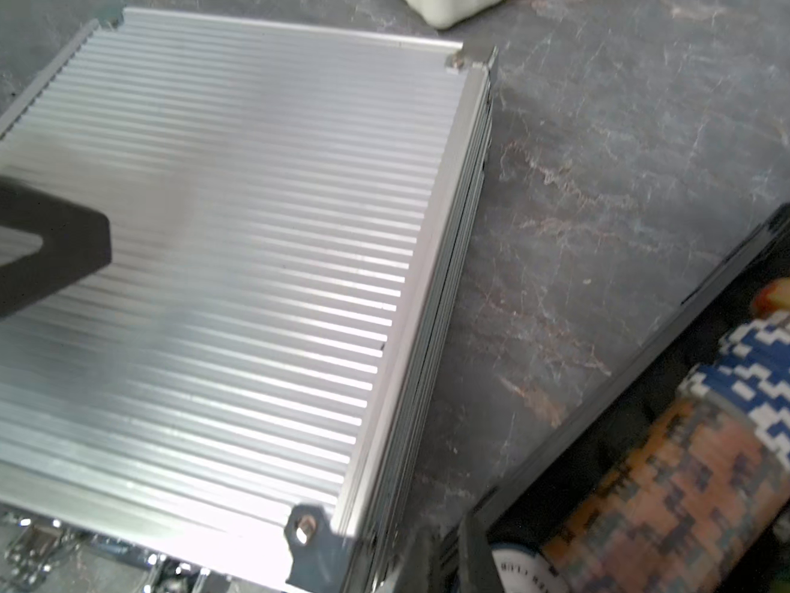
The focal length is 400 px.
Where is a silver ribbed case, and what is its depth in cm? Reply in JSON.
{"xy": [199, 398], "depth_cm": 12.4}
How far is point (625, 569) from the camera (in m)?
0.113
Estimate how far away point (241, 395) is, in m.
0.124
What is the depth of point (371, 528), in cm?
11.6
